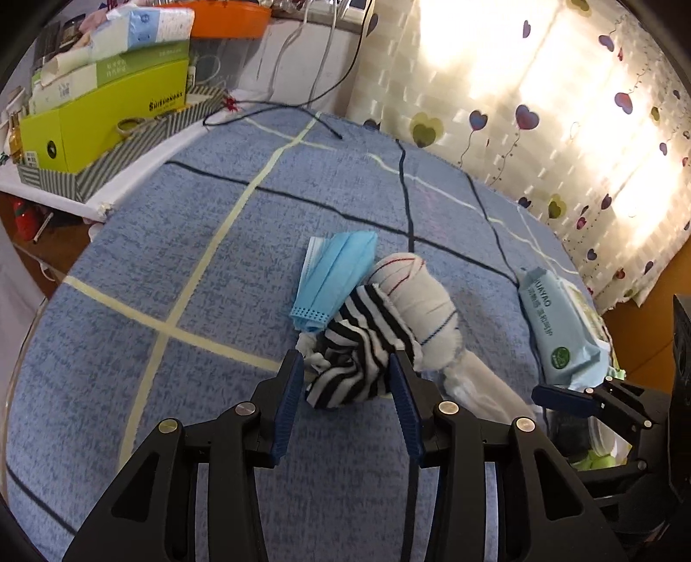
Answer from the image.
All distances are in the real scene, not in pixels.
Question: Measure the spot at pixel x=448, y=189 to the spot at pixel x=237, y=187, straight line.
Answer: 324 millimeters.

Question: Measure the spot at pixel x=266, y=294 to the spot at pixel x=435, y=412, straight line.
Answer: 132 millimeters.

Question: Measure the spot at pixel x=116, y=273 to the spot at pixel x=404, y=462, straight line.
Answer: 228 millimeters.

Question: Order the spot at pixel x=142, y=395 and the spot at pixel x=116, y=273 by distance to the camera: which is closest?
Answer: The spot at pixel x=142, y=395.

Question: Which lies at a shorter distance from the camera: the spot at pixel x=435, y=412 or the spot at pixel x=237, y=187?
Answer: The spot at pixel x=435, y=412.

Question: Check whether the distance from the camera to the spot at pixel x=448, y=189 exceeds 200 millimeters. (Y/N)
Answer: Y.

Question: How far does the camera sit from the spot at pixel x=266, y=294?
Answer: 173 millimeters.

